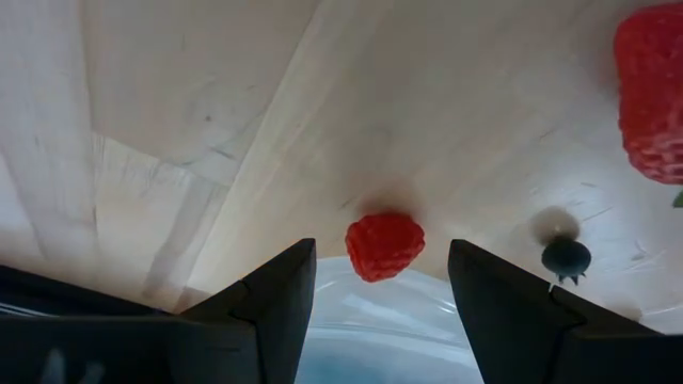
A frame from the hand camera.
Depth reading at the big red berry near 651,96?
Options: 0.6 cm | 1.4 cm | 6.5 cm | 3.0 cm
6.5 cm
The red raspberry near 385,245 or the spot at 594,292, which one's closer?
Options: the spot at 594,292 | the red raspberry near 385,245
the red raspberry near 385,245
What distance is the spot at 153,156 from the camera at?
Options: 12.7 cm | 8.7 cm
12.7 cm
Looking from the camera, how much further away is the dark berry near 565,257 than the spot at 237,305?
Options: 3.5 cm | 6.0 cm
6.0 cm
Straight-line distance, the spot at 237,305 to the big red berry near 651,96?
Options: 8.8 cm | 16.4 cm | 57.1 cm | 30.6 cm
8.8 cm
